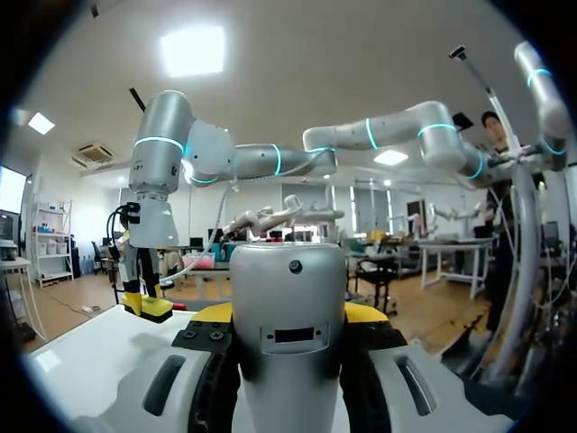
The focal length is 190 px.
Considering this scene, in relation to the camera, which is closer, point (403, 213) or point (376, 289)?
point (376, 289)

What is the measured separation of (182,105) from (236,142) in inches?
125.75

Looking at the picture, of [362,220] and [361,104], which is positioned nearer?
[361,104]

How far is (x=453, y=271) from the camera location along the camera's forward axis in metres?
2.668

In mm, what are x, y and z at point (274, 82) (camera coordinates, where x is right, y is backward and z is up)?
(-207, -1732, 1585)

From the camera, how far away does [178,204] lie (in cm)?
401.2

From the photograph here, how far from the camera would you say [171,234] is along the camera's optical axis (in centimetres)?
26.6

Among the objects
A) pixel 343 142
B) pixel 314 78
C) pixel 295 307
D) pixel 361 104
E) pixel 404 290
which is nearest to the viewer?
pixel 295 307

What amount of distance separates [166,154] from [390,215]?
5.251 metres

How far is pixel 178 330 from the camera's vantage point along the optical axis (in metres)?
0.302

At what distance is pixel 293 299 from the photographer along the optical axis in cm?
6.6

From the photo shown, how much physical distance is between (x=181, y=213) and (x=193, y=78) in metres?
3.311

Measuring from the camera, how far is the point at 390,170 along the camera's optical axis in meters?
4.305

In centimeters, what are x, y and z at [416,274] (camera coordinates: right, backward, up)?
(274.7, -347.6, -115.2)

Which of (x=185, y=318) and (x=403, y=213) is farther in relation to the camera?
(x=403, y=213)

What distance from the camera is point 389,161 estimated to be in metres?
3.920

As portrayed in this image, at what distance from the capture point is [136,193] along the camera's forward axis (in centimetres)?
23.5

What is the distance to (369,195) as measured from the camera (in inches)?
183.51

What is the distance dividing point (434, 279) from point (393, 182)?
2.952 meters

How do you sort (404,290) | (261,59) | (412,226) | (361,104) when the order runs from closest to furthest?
(261,59) → (361,104) → (404,290) → (412,226)

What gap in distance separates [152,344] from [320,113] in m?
2.847

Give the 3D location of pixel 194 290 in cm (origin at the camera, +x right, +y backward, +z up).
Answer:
(-168.0, -280.5, -116.5)

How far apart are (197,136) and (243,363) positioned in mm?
351
